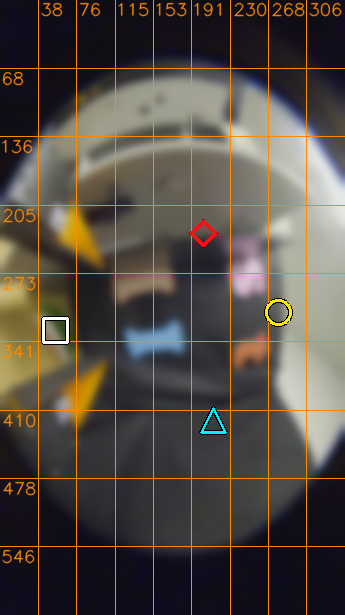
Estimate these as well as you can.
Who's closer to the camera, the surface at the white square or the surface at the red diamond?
Pretty sure it's the surface at the red diamond.

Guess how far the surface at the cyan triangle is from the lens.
Depth: 702 mm.

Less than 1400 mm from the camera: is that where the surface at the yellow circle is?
yep

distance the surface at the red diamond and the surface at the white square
Around 677 mm, point to point.

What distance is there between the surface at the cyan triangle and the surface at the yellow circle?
approx 733 mm

